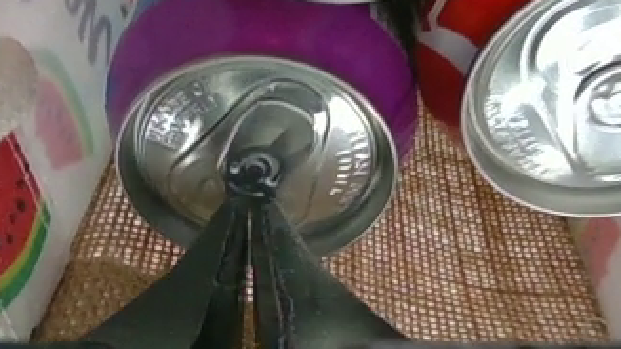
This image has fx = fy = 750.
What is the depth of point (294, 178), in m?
0.139
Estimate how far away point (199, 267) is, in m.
0.104
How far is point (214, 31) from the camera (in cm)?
12.9
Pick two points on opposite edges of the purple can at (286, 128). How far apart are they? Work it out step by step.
Physical span ≈ 5.8 cm
Endpoints: (115, 53), (398, 178)
Apparent span = √((398 - 115)² + (178 - 53)²) = 309 px
